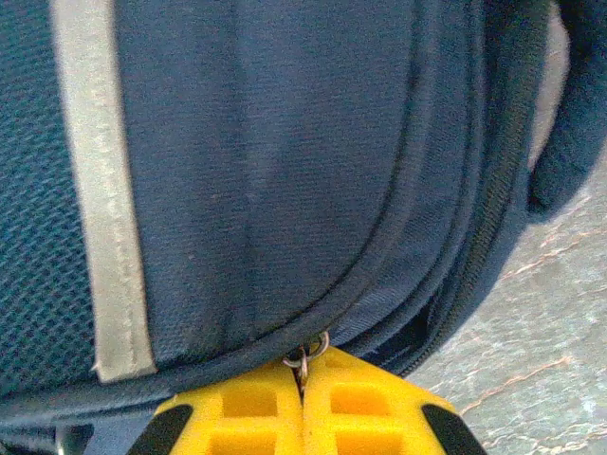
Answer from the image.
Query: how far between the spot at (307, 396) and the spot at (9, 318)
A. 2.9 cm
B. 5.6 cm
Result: B.
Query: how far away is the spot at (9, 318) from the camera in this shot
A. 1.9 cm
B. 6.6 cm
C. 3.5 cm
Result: B.
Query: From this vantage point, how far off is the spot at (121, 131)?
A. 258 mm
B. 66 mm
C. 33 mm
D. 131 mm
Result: B.
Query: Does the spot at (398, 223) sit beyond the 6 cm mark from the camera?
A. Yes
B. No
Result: A.
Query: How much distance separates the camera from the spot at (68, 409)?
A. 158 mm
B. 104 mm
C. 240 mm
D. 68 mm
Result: D.
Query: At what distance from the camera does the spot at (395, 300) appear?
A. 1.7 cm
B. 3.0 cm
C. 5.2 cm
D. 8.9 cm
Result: D.
